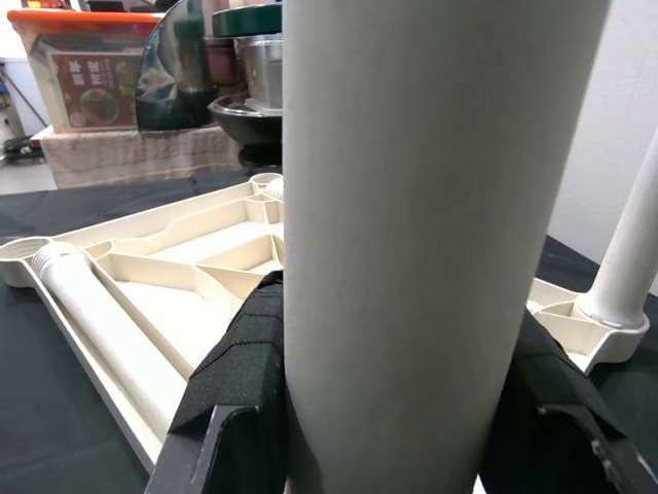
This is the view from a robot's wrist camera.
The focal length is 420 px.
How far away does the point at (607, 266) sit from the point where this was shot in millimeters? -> 365
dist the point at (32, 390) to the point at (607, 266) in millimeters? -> 480
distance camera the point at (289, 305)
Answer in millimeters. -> 61
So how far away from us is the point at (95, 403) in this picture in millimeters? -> 306
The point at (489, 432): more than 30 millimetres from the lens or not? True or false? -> True
